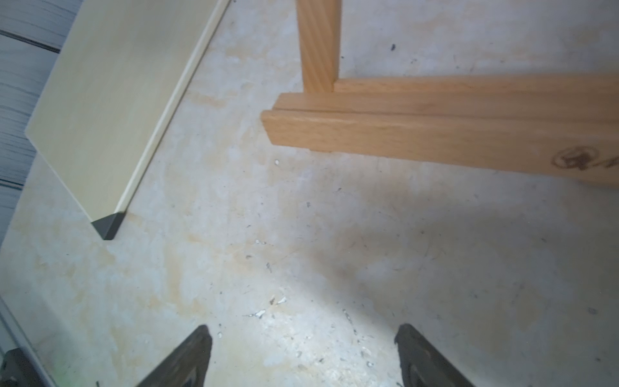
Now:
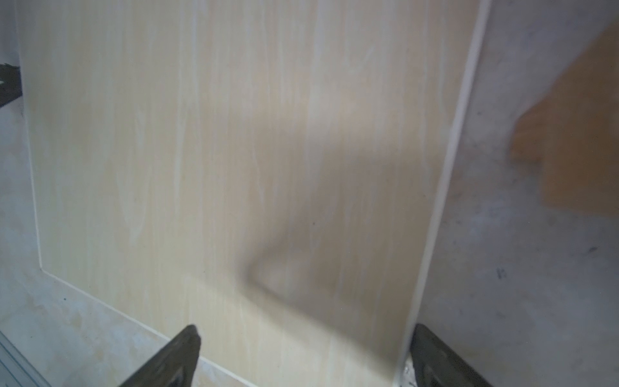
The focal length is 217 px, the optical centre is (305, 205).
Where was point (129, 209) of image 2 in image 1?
[128, 183]
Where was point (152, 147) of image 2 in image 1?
[151, 148]
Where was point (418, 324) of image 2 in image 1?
on the gripper
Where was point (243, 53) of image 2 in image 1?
[205, 104]
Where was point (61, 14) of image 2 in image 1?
[121, 81]
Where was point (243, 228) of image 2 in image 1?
[190, 190]
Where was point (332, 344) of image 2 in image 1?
[226, 256]
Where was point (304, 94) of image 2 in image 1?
[228, 123]
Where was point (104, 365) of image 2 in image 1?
[73, 308]
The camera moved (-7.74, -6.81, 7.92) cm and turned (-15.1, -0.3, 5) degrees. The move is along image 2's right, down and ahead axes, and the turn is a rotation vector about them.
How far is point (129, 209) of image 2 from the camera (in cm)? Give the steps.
In image 1: (128, 183)
Lens distortion: small
With the camera's turn undone = (128, 183) rotated by (15.1, 0.3, -5) degrees = (116, 139)
Disparity in y = 139 − 209 = -70 px
Pixels from centre = 139 − 205 = -66 px
Depth = (focal length × move down − pixels from centre × move ahead) / disparity = (217 × (-6.81) − (-66) × 7.92) / (-70) = (-1477.77 − (-522.72)) / (-70) = -955.05 / (-70) = 13.6 cm
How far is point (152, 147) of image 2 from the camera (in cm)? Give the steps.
In image 1: (151, 148)
Lens distortion: small
With the camera's turn undone = (151, 148) rotated by (15.1, 0.3, -5) degrees = (129, 97)
Disparity in y = 97 − 147 = -50 px
Pixels from centre = 97 − 205 = -108 px
Depth = (focal length × move down − pixels from centre × move ahead) / disparity = (217 × (-6.81) − (-108) × 7.92) / (-50) = (-1477.77 − (-855.36)) / (-50) = -622.41 / (-50) = 12.4 cm
